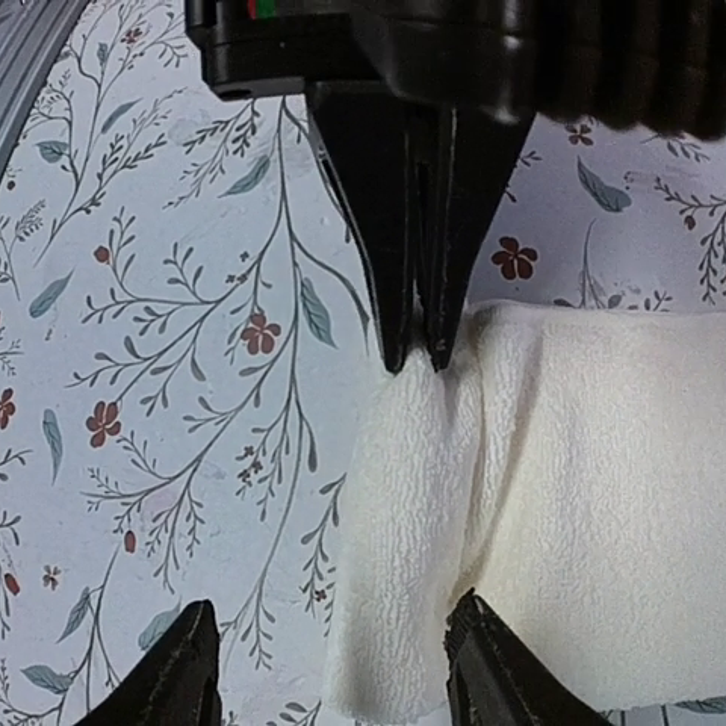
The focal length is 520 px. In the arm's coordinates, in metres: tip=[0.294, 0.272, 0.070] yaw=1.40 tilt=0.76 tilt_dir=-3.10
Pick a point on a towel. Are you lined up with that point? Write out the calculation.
Towel: pixel (599, 469)
Going straight down, the gripper lands at: (352, 604)
Offset right in the picture ≈ 0.067 m
Offset up in the picture ≈ 0.029 m
Picture right, in the arm's axes = (cos(yaw), sin(yaw)) = (cos(1.40), sin(1.40)) = (0.170, 0.985)
Picture up, in the arm's axes = (-sin(yaw), cos(yaw)) = (-0.985, 0.170)
Move = offset right × picture right + offset up × picture up = 0.067 × (0.170, 0.985) + 0.029 × (-0.985, 0.170) = (-0.017, 0.071) m
Target = tip + move = (0.294, 0.272) + (-0.017, 0.071) = (0.277, 0.343) m
Length of the move = √((-0.017)² + 0.071²) = 0.073 m
Lined up (within 0.02 m)? 0.073 ≥ 0.02, so no
